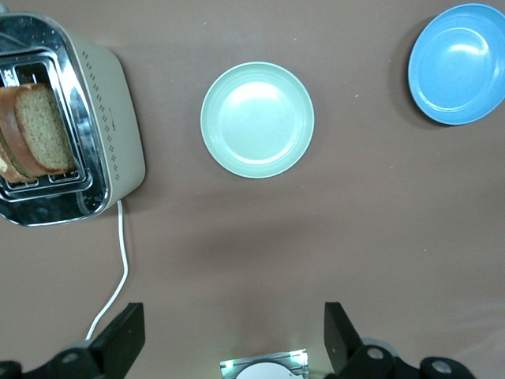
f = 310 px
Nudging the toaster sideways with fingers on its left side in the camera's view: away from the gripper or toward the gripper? Toward the gripper
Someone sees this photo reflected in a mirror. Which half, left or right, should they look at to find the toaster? Right
